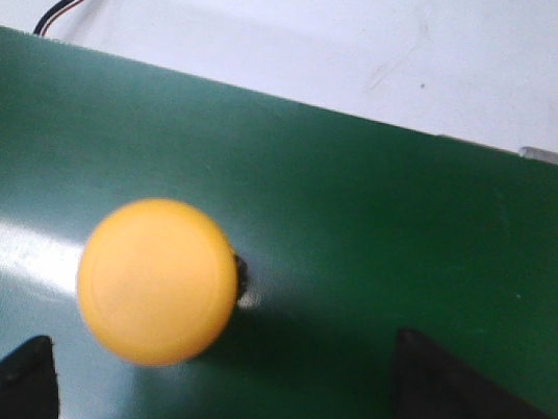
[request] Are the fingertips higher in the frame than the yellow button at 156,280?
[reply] no
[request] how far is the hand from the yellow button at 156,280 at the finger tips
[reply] approx 28 mm
